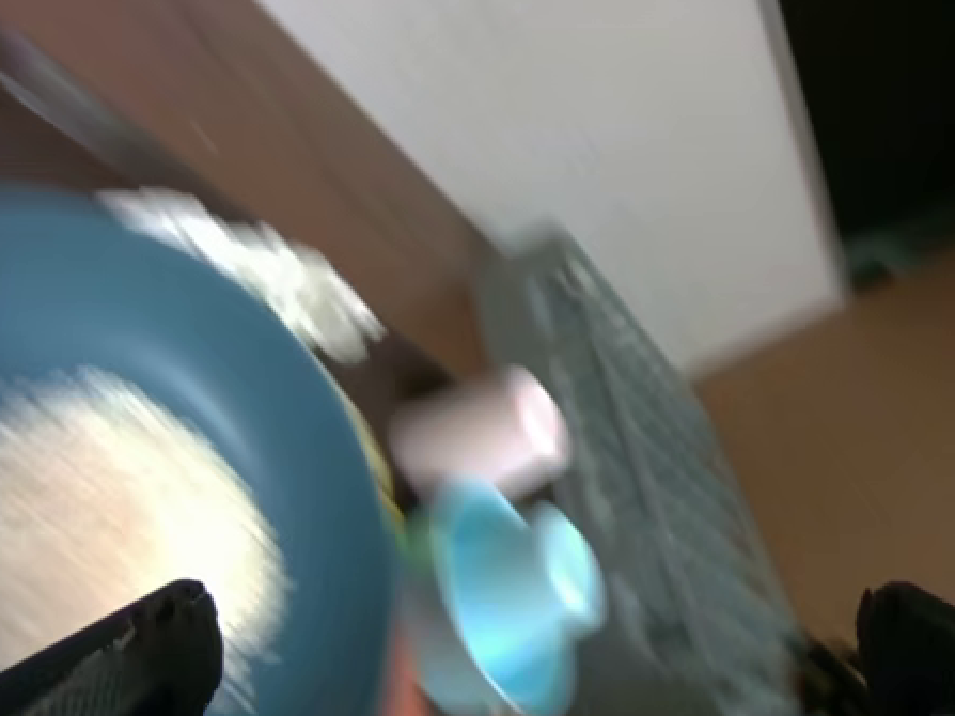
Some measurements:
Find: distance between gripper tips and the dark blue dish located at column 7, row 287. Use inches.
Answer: Around 8.9 inches.
